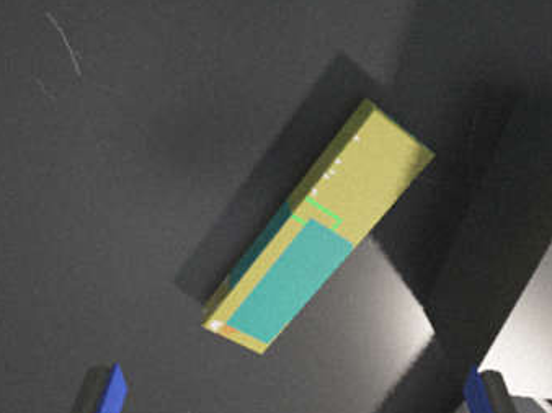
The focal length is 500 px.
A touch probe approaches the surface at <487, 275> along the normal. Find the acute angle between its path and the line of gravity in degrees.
90
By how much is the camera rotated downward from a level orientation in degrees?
64
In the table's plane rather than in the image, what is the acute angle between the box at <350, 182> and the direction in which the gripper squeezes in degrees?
54
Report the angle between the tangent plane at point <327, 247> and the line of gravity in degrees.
90
